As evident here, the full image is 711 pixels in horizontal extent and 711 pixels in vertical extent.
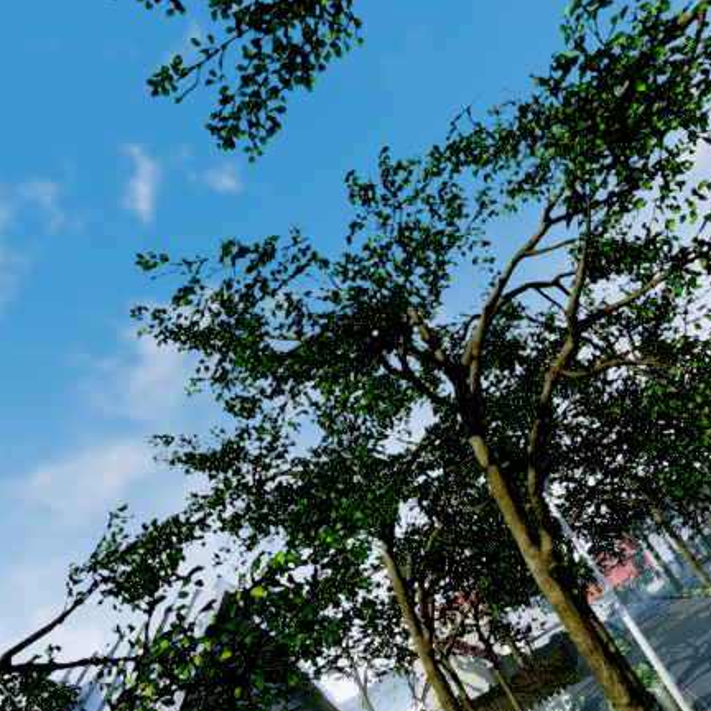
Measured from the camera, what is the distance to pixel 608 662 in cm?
865

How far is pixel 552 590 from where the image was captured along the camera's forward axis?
30.7 feet

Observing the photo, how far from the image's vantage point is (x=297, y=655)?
322cm

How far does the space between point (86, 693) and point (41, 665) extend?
314cm

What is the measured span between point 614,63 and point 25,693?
396 inches

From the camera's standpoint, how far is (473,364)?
38.2ft

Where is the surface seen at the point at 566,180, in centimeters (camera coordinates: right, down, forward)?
(289, -236, 696)

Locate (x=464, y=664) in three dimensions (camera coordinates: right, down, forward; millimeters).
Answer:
(9023, 24838, 41167)

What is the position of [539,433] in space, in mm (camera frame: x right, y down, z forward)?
(3361, 1420, 9235)

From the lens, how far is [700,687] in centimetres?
1774

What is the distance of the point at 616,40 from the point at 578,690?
37329mm

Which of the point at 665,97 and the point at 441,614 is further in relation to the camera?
the point at 441,614

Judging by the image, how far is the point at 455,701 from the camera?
49.8 feet

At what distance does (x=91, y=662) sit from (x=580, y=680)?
3989cm

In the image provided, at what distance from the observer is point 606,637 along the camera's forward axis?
19806 mm

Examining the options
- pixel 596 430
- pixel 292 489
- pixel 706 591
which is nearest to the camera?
pixel 596 430

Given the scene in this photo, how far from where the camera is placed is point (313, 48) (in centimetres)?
836

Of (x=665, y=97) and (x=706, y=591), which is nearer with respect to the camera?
(x=665, y=97)

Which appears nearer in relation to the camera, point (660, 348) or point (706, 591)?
point (660, 348)

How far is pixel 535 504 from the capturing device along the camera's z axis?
963cm

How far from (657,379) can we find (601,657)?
17.3 feet

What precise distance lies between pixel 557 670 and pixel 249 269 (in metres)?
39.0

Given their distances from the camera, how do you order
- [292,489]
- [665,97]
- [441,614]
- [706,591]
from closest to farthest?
1. [665,97]
2. [292,489]
3. [441,614]
4. [706,591]
